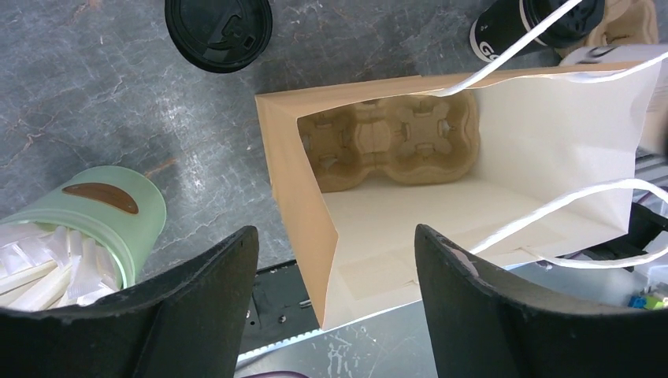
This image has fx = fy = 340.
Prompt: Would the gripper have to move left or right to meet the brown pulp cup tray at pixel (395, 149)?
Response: right

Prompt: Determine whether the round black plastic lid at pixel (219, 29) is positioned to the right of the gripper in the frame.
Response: No.

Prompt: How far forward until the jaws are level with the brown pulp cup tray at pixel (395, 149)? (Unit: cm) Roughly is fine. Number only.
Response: 19

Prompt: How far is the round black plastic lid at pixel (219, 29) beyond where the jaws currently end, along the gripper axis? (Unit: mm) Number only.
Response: 238

